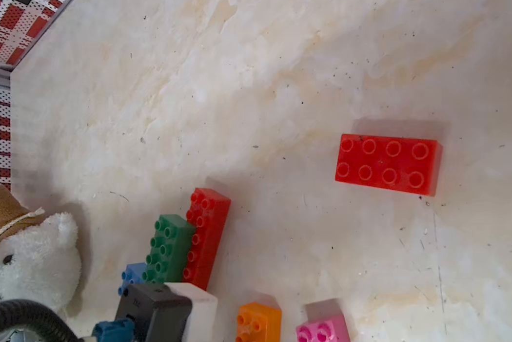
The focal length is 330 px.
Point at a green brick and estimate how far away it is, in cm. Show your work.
Pixel: (166, 260)
Endpoints: (151, 246), (187, 254)
Size in pixels = sqrt((187 - 151)**2 + (254 - 246)**2) = 37 px
Physical size ~ 3.5 cm
Depth = focal length * physical size / size in pixels = 330 * 3.5 / 37 = 31.2 cm
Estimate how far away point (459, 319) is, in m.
0.203
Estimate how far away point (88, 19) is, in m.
0.509
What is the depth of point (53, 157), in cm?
54.6
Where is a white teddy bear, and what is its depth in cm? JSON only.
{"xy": [16, 256], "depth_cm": 41.6}
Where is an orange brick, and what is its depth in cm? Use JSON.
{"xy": [257, 319], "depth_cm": 26.2}
